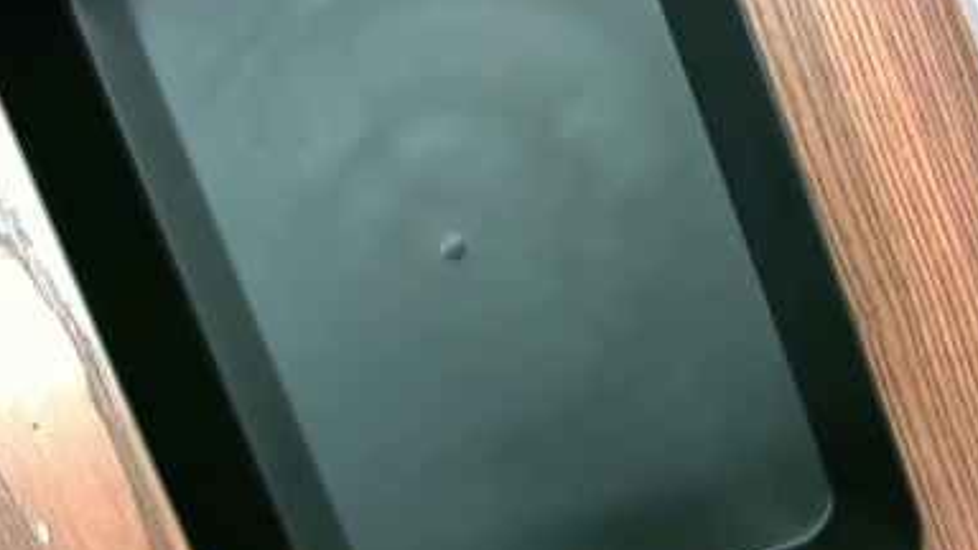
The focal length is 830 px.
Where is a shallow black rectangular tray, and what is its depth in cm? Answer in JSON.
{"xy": [396, 113], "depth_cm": 25.2}
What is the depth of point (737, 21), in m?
0.214
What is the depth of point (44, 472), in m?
0.272
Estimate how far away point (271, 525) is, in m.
0.263
